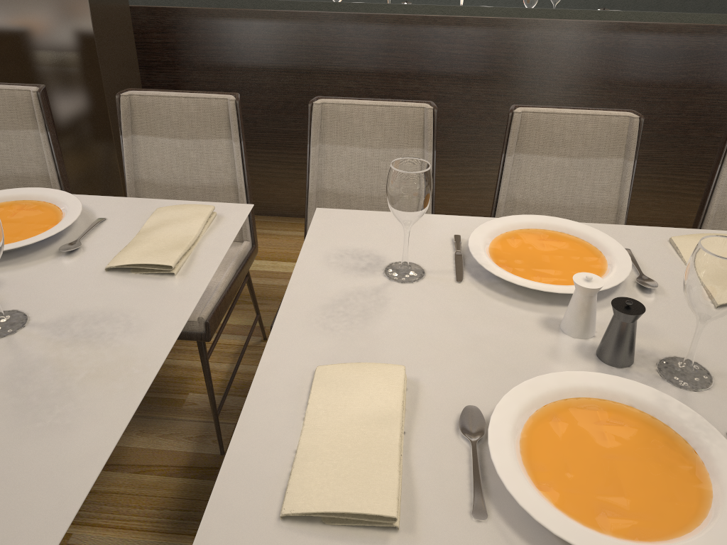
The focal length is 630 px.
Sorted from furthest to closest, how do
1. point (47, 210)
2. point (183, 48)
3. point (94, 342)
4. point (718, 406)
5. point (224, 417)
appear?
point (183, 48)
point (224, 417)
point (47, 210)
point (94, 342)
point (718, 406)

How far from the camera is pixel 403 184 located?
1119mm

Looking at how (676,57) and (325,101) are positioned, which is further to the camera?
(676,57)

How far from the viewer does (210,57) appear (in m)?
2.80

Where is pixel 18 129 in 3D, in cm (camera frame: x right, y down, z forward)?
(-104, -35, 189)

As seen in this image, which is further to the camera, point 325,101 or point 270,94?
point 270,94

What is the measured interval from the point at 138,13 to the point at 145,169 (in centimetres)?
118

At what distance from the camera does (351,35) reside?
8.86 ft

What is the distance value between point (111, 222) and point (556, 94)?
6.64ft

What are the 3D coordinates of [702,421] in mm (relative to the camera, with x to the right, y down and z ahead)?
(463, 240, 860)

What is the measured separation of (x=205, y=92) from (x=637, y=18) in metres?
1.91

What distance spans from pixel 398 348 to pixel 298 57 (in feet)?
6.63

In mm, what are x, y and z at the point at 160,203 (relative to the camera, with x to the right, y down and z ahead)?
(-487, -103, 1512)

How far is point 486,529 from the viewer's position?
746 mm

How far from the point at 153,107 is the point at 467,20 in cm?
142

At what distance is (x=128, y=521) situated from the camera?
1614 mm

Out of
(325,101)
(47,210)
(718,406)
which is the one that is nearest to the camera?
(718,406)

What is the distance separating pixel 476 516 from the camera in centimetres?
76

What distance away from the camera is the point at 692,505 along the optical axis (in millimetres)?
756

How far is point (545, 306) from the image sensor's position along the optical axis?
1156mm

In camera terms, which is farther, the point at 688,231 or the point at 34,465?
the point at 688,231

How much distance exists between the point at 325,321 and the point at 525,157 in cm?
95

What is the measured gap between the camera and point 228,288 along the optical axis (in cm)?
173
